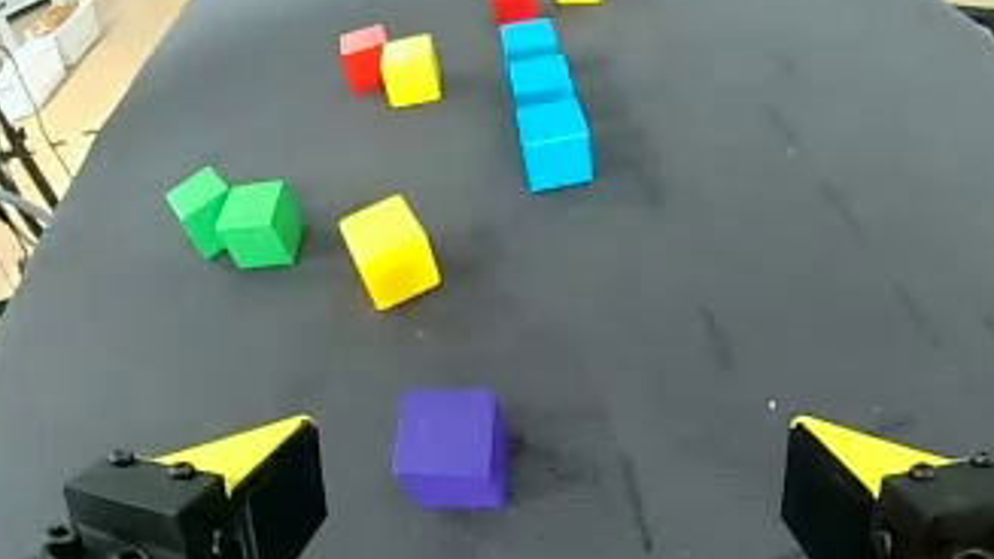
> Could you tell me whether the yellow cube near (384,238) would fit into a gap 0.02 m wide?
no
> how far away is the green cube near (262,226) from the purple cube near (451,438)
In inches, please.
about 5.7 in
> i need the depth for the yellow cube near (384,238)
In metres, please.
about 0.248 m
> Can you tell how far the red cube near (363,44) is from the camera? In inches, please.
about 15.0 in
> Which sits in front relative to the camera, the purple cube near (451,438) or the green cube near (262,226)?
the purple cube
